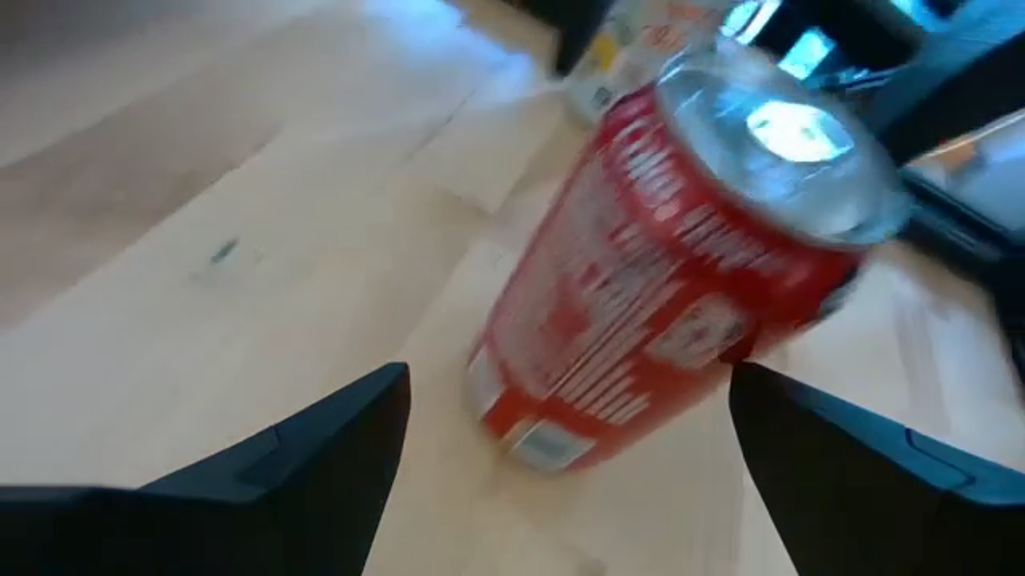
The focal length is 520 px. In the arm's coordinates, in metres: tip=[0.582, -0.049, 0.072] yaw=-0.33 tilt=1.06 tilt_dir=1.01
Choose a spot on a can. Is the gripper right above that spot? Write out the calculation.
Can: pixel (657, 274)
Spot straight below the gripper: (464, 486)
Offset right in the picture ≈ 0.006 m
Offset up in the picture ≈ 0.010 m
Picture right, in the arm's axes = (cos(yaw), sin(yaw)) = (cos(-0.33), sin(-0.33)) = (0.946, -0.324)
Picture up, in the arm's axes = (-sin(yaw), cos(yaw)) = (0.324, 0.946)
Move = offset right × picture right + offset up × picture up = 0.006 × (0.946, -0.324) + 0.010 × (0.324, 0.946) = (0.009, 0.008) m
New position = tip + move = (0.582, -0.049) + (0.009, 0.008) = (0.591, -0.041) m
Distance to move = √(0.009² + 0.008²) = 0.012 m
Lined up (within 0.02 m)? 0.012 < 0.02, so yes
